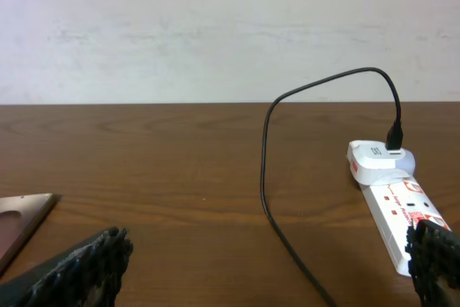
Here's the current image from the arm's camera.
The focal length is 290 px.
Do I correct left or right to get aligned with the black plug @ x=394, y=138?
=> Looks like right.
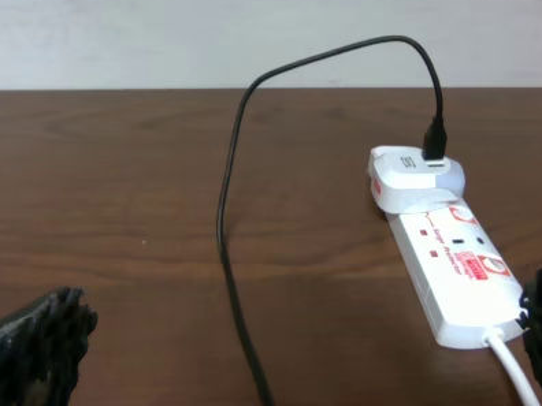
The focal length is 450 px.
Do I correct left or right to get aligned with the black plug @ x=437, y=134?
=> Looks like right.
